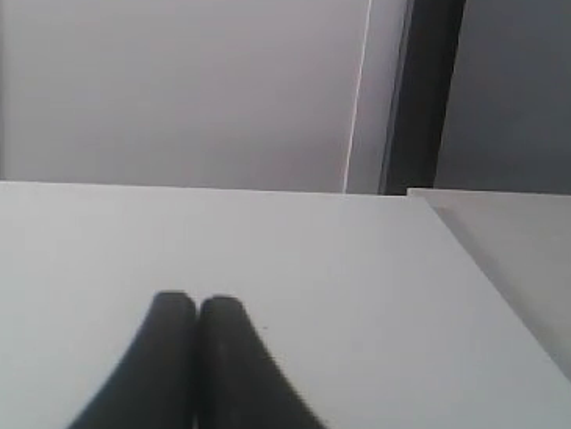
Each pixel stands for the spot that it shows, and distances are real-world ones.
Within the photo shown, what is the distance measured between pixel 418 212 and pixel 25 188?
13.69 inches

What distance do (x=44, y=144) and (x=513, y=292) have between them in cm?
48.9

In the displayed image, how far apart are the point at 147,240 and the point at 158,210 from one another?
5.6 centimetres

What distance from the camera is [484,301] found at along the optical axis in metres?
0.561

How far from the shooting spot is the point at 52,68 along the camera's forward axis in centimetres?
76.7

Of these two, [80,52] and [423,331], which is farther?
[80,52]

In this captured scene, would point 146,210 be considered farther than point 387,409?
Yes

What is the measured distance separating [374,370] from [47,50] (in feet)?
1.573

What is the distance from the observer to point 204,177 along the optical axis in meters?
0.825

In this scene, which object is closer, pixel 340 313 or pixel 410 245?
pixel 340 313

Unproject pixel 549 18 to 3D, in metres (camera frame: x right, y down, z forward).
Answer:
(0.246, -0.185, 0.744)

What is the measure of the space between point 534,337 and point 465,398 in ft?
0.259

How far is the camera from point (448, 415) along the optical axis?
1.472 feet

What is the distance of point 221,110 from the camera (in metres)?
0.796

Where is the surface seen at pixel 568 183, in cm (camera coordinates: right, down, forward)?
(28.0, -3.3, 81.5)

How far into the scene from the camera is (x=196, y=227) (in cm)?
62.8

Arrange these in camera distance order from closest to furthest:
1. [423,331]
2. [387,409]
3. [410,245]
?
[387,409]
[423,331]
[410,245]

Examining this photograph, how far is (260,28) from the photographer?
0.759m

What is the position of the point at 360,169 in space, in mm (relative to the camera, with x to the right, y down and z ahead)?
(79, -47, 826)

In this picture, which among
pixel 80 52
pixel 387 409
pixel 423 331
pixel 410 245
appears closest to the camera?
pixel 387 409

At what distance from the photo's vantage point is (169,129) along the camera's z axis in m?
0.801

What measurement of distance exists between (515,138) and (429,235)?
195mm

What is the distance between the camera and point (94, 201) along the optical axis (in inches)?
25.79
